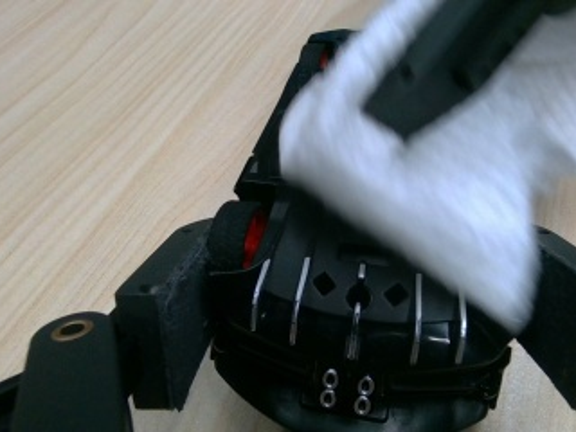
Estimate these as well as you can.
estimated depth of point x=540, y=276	7.1 cm
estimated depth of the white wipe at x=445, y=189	7.9 cm
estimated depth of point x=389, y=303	7.0 cm
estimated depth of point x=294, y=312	7.1 cm
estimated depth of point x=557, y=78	9.6 cm
